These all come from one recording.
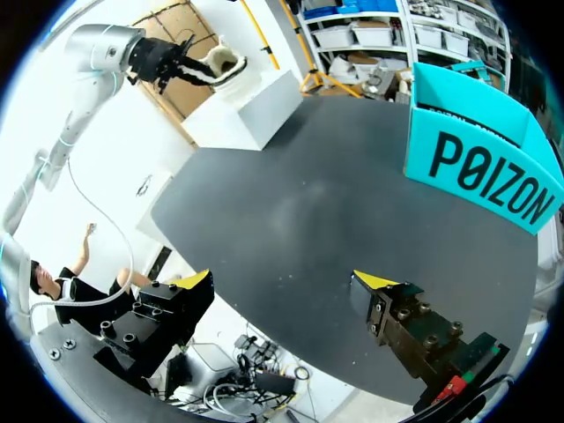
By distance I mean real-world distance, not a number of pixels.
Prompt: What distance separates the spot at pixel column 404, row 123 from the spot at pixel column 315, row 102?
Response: Somewhere around 320 mm.

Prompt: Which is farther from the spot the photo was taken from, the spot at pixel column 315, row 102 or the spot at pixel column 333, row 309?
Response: The spot at pixel column 315, row 102 is the farther one.

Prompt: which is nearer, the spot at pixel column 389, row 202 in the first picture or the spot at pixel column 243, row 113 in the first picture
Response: The nearer one is the spot at pixel column 389, row 202 in the first picture.

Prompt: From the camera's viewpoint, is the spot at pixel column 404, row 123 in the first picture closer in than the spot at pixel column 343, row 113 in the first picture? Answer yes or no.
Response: Yes.

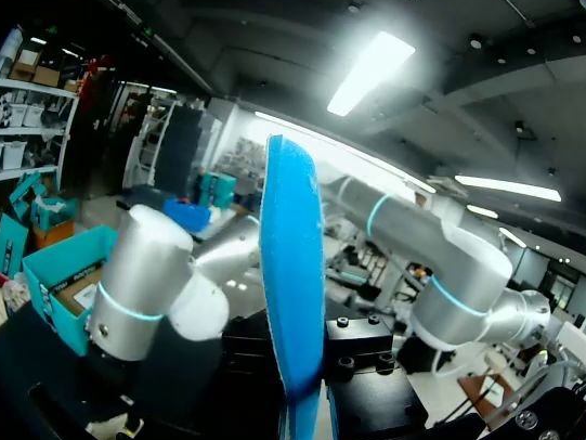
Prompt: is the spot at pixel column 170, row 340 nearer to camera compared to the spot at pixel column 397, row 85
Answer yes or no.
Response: Yes.

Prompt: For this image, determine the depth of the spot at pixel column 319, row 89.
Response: It's about 3646 mm away.

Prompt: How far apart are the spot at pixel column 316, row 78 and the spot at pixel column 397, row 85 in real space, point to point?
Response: About 1416 mm, straight-line.

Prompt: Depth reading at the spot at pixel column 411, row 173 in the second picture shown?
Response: Close to 4549 mm.

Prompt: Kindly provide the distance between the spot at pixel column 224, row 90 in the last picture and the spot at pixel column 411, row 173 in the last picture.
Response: Roughly 4557 mm.

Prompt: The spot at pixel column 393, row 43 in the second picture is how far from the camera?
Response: 1193 mm, roughly.

